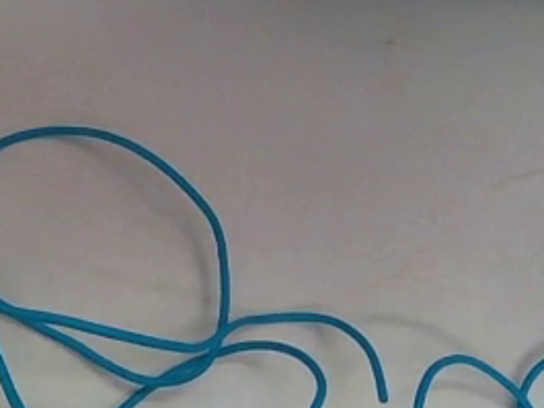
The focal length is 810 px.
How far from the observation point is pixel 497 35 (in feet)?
0.709

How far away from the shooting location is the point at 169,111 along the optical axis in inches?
7.06

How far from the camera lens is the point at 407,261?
196 millimetres

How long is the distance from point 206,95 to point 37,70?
38 mm

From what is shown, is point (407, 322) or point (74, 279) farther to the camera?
point (407, 322)

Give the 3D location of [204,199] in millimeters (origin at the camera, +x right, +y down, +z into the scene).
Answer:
(-15, -1, 179)

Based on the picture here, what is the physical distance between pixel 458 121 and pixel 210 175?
67mm

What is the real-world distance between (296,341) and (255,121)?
1.96 inches

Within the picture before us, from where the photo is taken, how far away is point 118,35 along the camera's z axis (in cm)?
17.7

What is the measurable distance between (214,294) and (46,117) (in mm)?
53

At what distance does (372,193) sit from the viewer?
195mm

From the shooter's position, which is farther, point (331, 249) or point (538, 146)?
point (538, 146)

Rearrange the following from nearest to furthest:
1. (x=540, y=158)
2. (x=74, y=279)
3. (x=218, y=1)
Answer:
(x=74, y=279)
(x=218, y=1)
(x=540, y=158)

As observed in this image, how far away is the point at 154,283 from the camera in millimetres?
173

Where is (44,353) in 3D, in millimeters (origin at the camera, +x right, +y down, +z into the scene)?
(-46, 30, 162)

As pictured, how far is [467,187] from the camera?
20.5 centimetres

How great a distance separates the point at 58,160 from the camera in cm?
16.8
